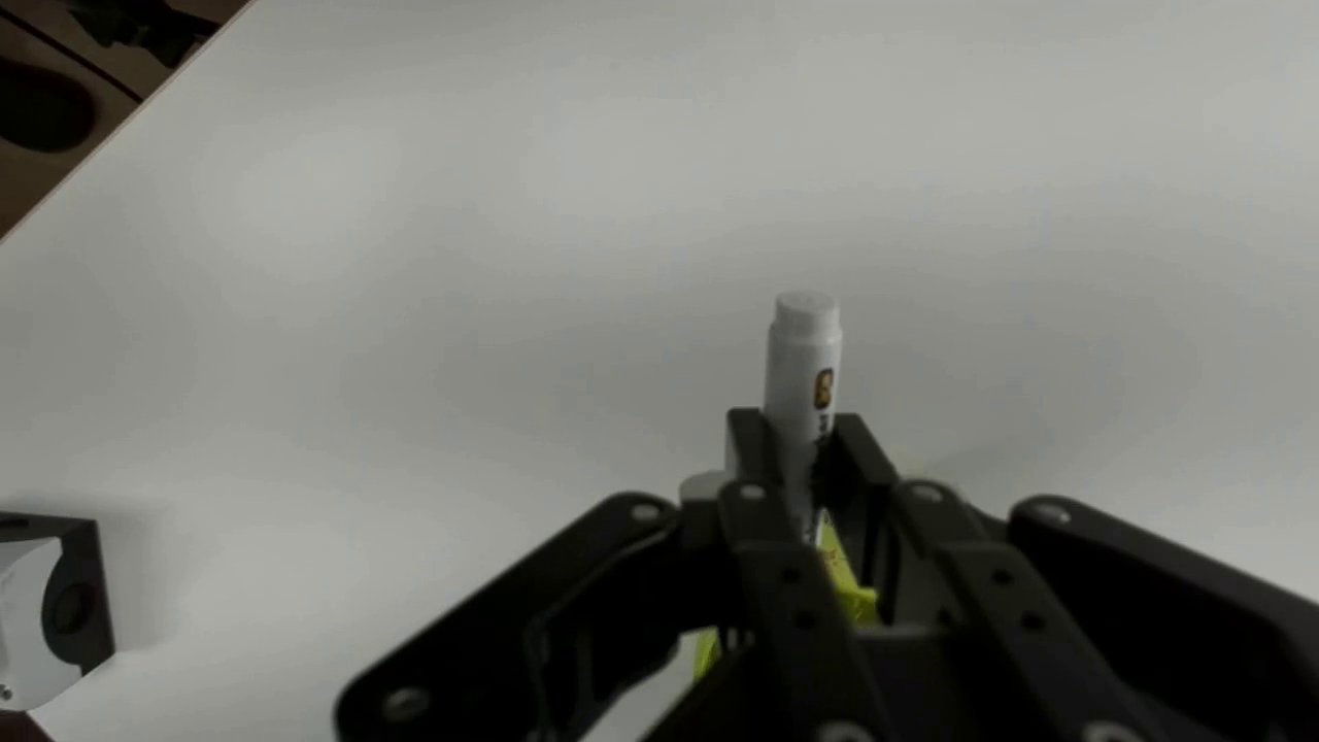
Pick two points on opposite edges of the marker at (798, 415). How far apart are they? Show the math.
True size ≈ 1.5 cm
Opposite edges: (762, 412), (833, 419)
Size in pixels = sqrt((833 - 762)^2 + (419 - 412)^2) = 71 px
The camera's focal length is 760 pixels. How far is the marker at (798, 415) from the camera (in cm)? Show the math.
Depth = focal length * true size / size in pixels = 760 * 1.5 / 71 = 16.1 cm
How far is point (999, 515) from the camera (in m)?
0.35
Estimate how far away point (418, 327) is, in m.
0.35
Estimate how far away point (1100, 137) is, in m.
0.31
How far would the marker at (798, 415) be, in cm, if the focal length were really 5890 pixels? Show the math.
Depth = focal length * true size / size in pixels = 5890 * 1.5 / 71 = 124.4 cm
